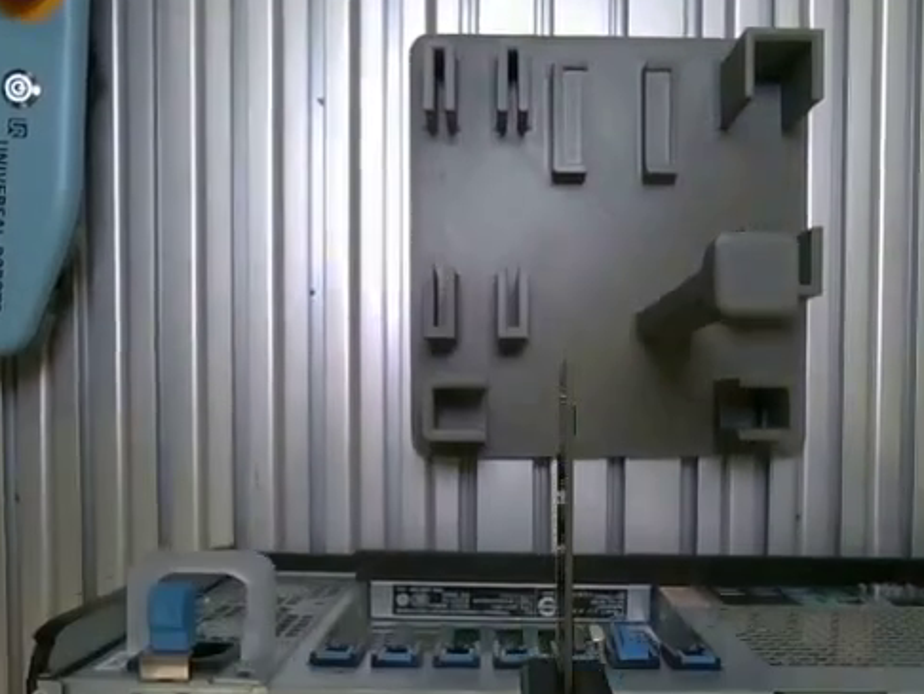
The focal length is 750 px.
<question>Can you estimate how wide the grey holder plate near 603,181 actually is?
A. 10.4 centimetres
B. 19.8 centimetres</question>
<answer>B</answer>
